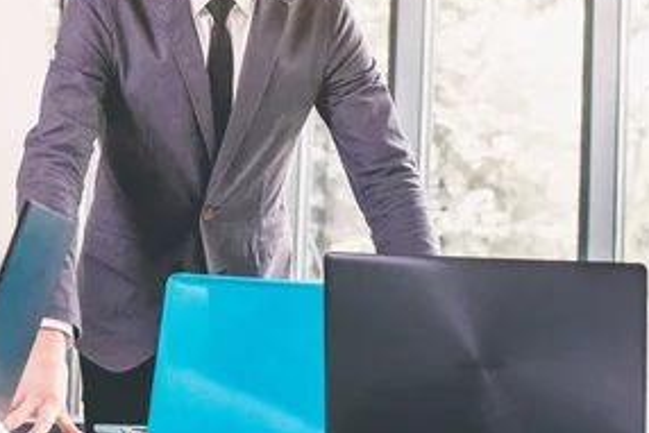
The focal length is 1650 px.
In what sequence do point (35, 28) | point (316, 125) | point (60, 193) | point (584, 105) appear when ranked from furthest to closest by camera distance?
point (35, 28) → point (316, 125) → point (584, 105) → point (60, 193)

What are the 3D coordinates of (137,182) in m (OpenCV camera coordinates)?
(-0.26, -0.05, 2.27)

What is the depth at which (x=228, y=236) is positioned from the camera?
2.25 metres

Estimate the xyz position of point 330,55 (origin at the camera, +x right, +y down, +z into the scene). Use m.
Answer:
(0.01, -0.23, 2.34)

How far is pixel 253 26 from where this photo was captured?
2273 millimetres

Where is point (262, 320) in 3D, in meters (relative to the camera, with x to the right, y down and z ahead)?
(-0.07, 0.11, 1.81)

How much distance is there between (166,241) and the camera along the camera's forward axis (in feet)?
7.45

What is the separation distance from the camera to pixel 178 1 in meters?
2.27

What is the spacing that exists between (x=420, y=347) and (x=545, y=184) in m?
3.75

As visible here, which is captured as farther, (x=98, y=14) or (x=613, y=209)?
(x=613, y=209)

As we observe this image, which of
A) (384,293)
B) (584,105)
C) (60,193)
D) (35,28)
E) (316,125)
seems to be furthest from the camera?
(35,28)

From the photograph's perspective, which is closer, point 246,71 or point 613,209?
point 246,71

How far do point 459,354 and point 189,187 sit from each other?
67 centimetres

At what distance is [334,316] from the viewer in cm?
168

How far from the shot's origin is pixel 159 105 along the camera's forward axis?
2.24 metres

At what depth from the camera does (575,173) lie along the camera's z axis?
529 cm

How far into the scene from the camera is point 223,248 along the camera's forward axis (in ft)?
7.35

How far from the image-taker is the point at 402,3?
5.78 meters

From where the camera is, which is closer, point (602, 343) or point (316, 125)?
point (602, 343)

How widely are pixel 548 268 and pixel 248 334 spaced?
1.08 ft

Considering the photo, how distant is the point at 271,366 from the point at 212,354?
0.07 metres

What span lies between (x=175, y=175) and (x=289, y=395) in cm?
50

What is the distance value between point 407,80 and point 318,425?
3.97 meters
